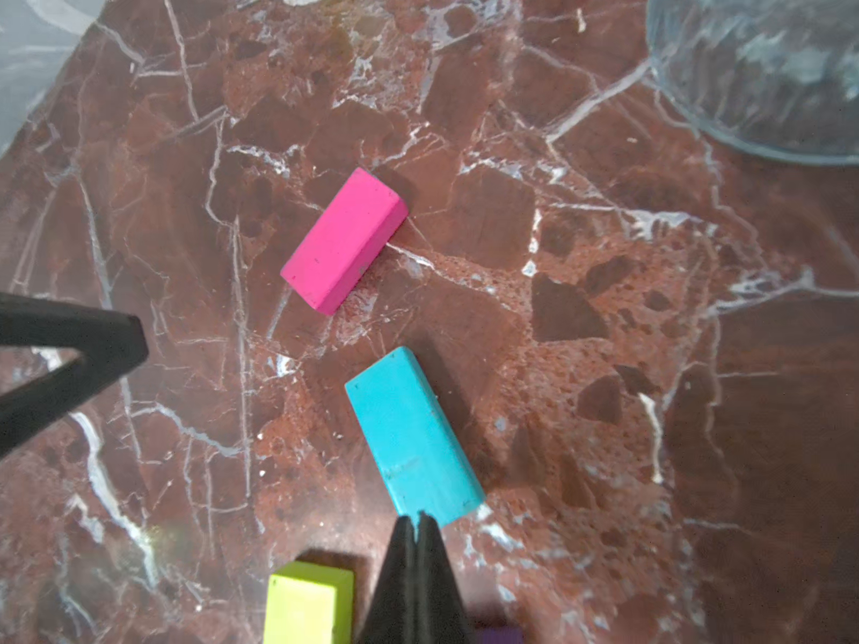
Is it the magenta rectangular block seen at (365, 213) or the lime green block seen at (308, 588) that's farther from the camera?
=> The magenta rectangular block
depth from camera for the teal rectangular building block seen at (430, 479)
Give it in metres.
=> Approx. 0.128 metres
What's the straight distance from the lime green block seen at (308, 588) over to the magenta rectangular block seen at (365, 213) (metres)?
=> Approx. 0.141 metres
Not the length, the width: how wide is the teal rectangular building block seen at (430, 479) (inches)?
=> Approx. 1.2 inches
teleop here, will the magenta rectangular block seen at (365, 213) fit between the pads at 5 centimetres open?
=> Yes
